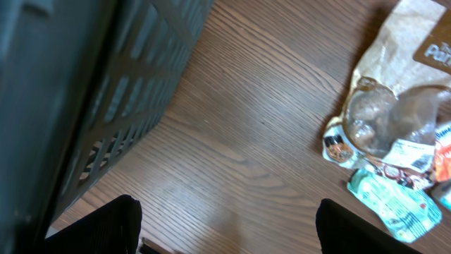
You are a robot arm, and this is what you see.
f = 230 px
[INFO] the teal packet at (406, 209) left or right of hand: right
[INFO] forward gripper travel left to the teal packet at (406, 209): 15.9 cm
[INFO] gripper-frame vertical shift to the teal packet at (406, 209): down by 16.4 cm
